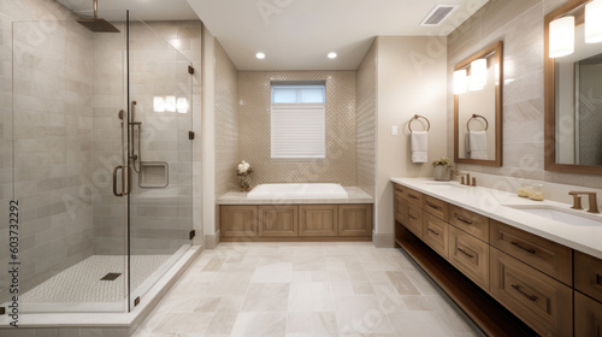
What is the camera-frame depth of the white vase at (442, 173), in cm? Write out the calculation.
Edges: (433, 173), (451, 173)
Physical size across the view ≈ 20.4 cm
Apparent size = 451 - 433 = 18 px
Focal length ≈ 260 px
Depth = focal length * physical size / apparent size = 260 * 20.4 / 18 = 294.7 cm
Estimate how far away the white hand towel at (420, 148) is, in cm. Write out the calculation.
Edges: (419, 130), (419, 163)
Physical size across the view ≈ 37.5 cm
Apparent size = 163 - 130 = 33 px
Depth = focal length * physical size / apparent size = 260 * 37.5 / 33 = 295.5 cm
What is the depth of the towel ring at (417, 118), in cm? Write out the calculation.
Edges: (407, 124), (430, 124)
Physical size across the view ≈ 27.4 cm
Apparent size = 430 - 407 = 23 px
Depth = focal length * physical size / apparent size = 260 * 27.4 / 23 = 309.7 cm
